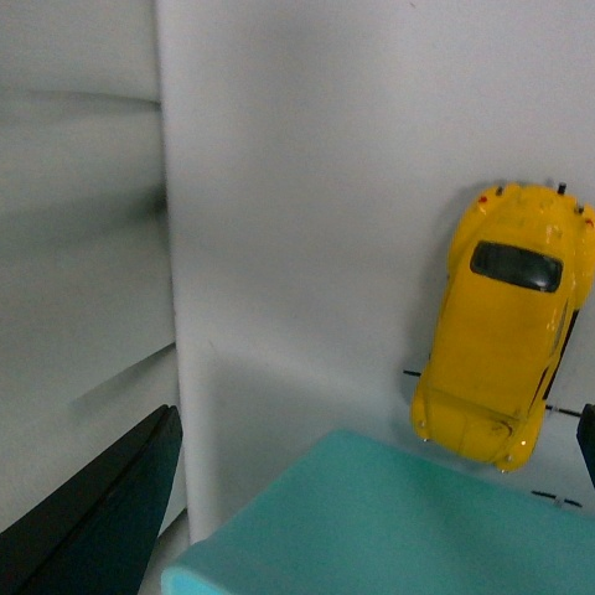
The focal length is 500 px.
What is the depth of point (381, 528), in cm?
18.1
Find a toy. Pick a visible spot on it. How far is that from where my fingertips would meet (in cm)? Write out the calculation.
Where the fingertips would meet: at (370, 409), depth ≈ 10.2 cm
Toy: at (507, 320), depth ≈ 15.4 cm
Forward = object depth − fingertip depth = 15.4 − 10.2 = 5.2 cm
Right of the fingertips ≈ 4.7 cm
Down from the fingertips ≈ -1.6 cm
Distance = √(forward² + right² + down²) = √(5.2² + 4.7² + (-1.6)²) = 7.2 cm
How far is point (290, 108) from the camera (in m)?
0.207
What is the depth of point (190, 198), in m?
0.245
